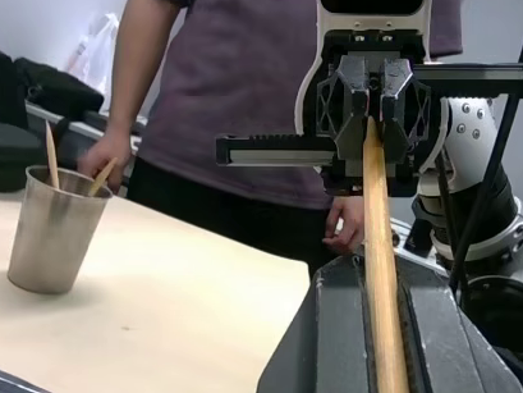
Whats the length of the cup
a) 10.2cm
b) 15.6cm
a
